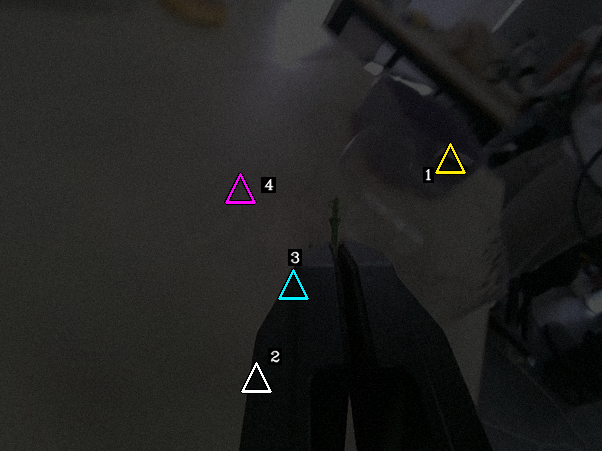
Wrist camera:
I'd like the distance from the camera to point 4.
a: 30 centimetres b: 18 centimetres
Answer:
a
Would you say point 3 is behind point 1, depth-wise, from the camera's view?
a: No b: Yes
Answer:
a
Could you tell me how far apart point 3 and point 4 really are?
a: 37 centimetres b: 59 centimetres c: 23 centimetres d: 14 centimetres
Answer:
c
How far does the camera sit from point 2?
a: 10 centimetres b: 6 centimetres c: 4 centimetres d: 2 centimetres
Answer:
b
